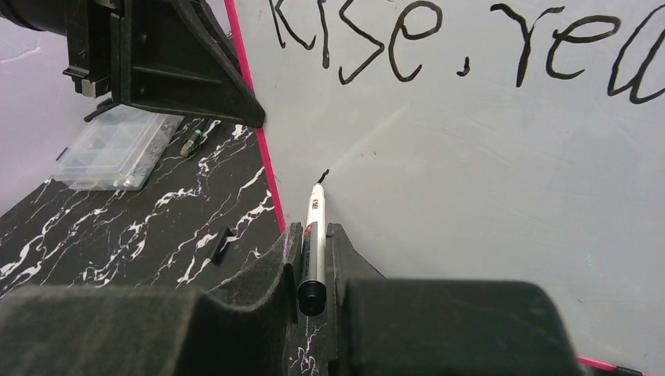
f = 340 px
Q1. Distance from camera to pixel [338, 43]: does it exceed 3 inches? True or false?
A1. True.

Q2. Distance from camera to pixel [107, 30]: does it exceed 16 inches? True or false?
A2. False.

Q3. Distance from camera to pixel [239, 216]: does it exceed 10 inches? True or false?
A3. True.

